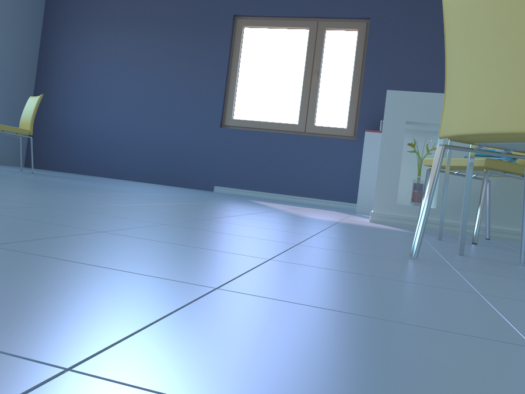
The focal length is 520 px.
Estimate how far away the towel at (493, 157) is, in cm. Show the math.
Opposite edges: (466, 155), (516, 159)
Physical size ≈ 24.3 cm
Size in the image = √((516 − 466)² + (159 − 155)²) = 50 px
Distance from the camera = focal length × physical size / size in the image = 520 × 24.3 / 50 = 252.7 cm
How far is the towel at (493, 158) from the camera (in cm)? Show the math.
Opposite edges: (464, 157), (516, 160)
Physical size ≈ 25.2 cm
Size in the image = √((516 − 464)² + (160 − 157)²) = 52 px
Distance from the camera = focal length × physical size / size in the image = 520 × 25.2 / 52 = 252.0 cm
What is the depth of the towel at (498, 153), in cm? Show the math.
Opposite edges: (479, 152), (522, 158)
Physical size ≈ 20.8 cm
Size in the image = √((522 − 479)² + (158 − 152)²) = 43 px
Distance from the camera = focal length × physical size / size in the image = 520 × 20.8 / 43 = 251.5 cm
